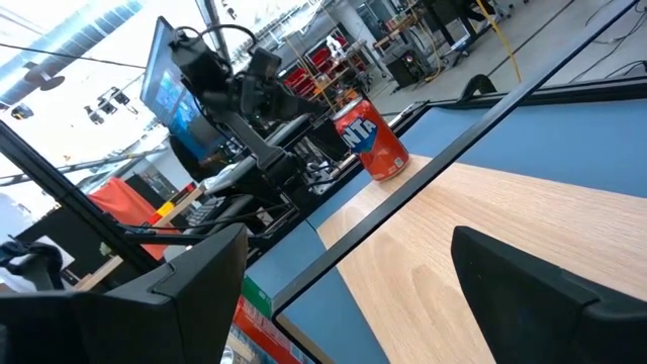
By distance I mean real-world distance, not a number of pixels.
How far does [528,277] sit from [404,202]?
5.2 centimetres

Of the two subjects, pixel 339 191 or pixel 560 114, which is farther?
pixel 339 191

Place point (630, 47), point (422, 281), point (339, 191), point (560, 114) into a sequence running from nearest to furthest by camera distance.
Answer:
point (422, 281) → point (560, 114) → point (339, 191) → point (630, 47)

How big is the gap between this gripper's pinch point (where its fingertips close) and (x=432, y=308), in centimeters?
15.5

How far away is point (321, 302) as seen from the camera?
401 millimetres

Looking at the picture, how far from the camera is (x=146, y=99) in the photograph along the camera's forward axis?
1.385 metres

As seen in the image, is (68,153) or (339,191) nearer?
(339,191)

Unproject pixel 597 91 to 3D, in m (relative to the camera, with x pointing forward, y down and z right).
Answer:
(0.394, -0.112, 0.329)

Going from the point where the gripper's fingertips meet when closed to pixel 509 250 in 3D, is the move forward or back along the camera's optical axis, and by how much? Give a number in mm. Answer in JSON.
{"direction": "back", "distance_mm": 25}

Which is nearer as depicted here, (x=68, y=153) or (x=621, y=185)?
(x=621, y=185)

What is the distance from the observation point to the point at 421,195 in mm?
366

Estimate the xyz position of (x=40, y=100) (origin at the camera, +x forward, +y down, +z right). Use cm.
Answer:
(343.0, -87.7, -305.1)

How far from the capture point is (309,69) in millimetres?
4362

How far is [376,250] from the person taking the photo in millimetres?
335

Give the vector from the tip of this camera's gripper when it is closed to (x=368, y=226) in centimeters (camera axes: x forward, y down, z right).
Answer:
(0.8, -0.3, 0.4)

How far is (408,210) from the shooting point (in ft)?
1.170

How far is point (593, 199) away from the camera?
8.46 inches

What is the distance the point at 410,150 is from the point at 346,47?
4145 millimetres

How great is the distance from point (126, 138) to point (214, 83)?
3916 millimetres

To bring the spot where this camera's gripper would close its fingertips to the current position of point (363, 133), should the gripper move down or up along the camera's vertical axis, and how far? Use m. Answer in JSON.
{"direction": "up", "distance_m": 0.086}

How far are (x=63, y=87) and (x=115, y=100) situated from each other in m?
0.496

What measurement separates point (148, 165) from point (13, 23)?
178.6cm

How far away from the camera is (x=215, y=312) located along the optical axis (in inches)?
3.06

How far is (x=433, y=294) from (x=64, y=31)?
446.4 centimetres

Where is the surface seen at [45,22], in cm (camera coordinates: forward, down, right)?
(326.4, -161.9, -284.8)

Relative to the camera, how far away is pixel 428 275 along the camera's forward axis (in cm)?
26.0

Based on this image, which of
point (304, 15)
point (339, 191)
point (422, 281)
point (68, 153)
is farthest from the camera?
point (304, 15)
